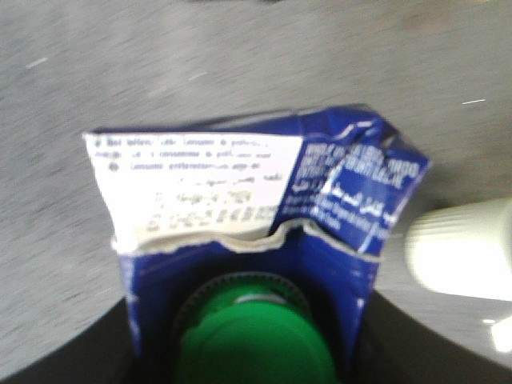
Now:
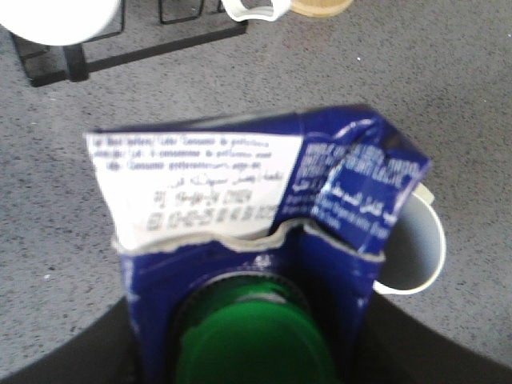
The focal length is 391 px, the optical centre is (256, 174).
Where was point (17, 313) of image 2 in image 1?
hidden
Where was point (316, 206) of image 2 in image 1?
moved
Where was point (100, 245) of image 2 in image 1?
hidden
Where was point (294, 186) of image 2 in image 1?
moved
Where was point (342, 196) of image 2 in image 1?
moved
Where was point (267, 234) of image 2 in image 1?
moved
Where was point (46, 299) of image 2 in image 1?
hidden
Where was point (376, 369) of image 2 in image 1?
on the gripper
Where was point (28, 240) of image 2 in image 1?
hidden
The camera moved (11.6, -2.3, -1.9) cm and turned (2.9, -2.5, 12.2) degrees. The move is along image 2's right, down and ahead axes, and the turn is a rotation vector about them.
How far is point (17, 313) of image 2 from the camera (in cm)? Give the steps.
In image 1: hidden, so can't triangulate
Depth ≈ 31.6 cm
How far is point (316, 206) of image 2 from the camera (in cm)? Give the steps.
In image 1: it moved, so can't triangulate
Depth ≈ 8.1 cm
